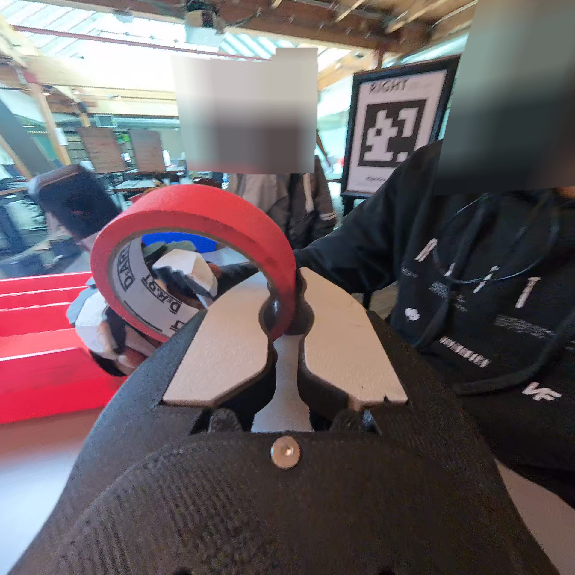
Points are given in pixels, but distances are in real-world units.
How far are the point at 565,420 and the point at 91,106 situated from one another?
284.92 inches

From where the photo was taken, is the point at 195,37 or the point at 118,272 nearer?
the point at 118,272

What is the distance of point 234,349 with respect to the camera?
0.078 metres

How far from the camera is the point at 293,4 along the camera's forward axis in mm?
3947

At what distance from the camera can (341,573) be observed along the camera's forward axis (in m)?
0.036

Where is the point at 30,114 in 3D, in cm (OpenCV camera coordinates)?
(-494.8, -333.8, 464.8)

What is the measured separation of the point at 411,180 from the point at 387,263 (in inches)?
5.05

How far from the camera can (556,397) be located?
21.1 centimetres

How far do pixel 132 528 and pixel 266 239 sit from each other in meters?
0.086

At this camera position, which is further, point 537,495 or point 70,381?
point 70,381

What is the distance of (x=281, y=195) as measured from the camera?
1064 mm

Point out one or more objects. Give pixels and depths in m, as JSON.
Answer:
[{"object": "red tape roll", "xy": [193, 211], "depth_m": 0.086}, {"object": "black hoodie", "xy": [466, 280], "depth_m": 0.285}]

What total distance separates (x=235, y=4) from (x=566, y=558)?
229.25 inches

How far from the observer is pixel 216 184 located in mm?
2375

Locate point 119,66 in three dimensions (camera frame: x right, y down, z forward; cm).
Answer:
(-312.2, -412.0, 449.5)

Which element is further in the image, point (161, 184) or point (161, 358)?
point (161, 184)

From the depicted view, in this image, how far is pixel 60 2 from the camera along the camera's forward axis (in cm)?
320.1

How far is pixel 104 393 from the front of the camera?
0.283m
